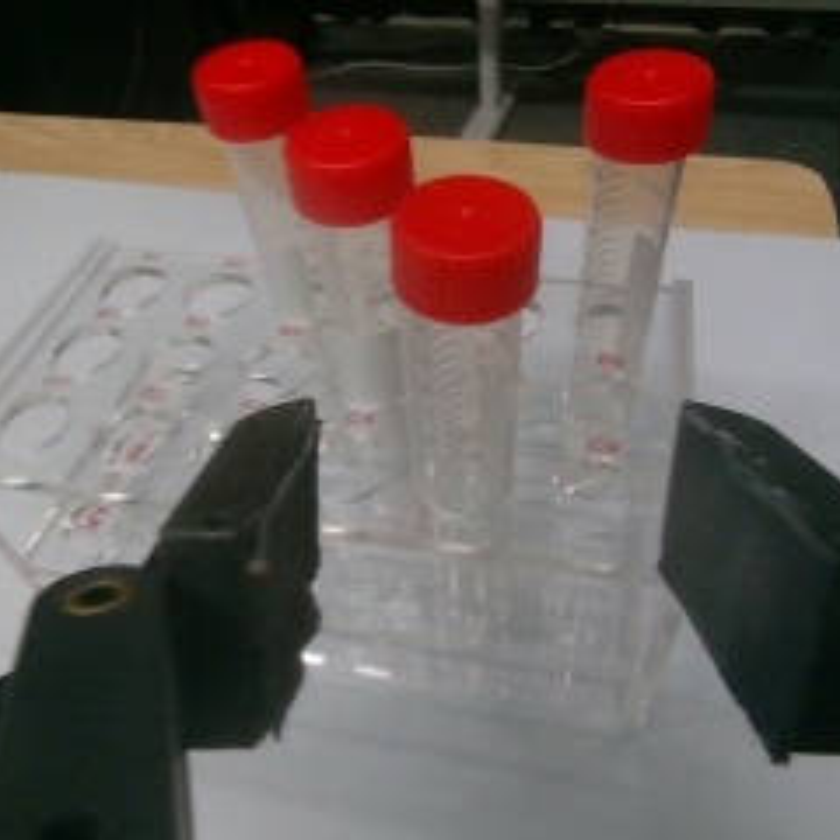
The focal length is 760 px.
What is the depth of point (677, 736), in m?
0.176
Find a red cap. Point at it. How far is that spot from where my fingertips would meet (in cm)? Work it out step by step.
Where the fingertips would meet: pixel (478, 463), depth ≈ 11.2 cm
Red cap: pixel (467, 225), depth ≈ 10.2 cm
Forward = object depth − fingertip depth = 10.2 − 11.2 = -1.0 cm
Right of the fingertips ≈ -0.2 cm
Down from the fingertips ≈ -3.2 cm
Total distance = √(forward² + right² + down²) = √((-1.0)² + (-0.2)² + (-3.2)²) = 3.4 cm
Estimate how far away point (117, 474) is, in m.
0.155
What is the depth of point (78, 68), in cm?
140.6
